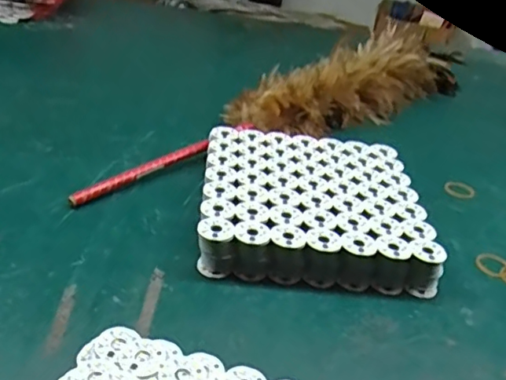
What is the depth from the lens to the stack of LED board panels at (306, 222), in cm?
54.4
